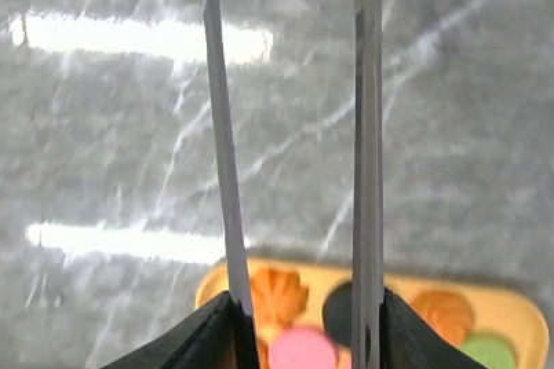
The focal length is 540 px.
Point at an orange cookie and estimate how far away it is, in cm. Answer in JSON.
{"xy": [447, 310], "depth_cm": 33.2}
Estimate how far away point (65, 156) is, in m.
0.330
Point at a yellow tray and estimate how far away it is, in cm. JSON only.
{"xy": [505, 313], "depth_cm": 33.5}
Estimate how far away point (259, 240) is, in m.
0.338
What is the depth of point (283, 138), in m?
0.320
